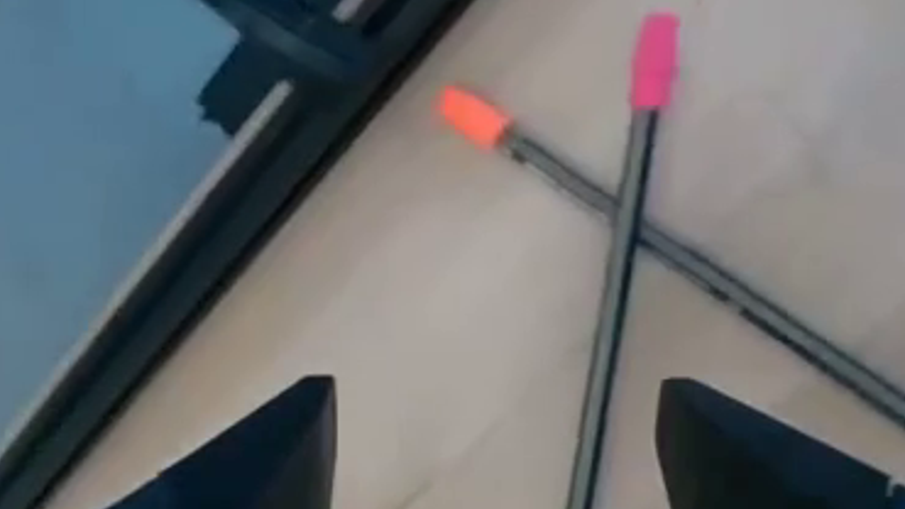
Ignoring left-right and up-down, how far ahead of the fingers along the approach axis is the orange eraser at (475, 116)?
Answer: 0.146 m
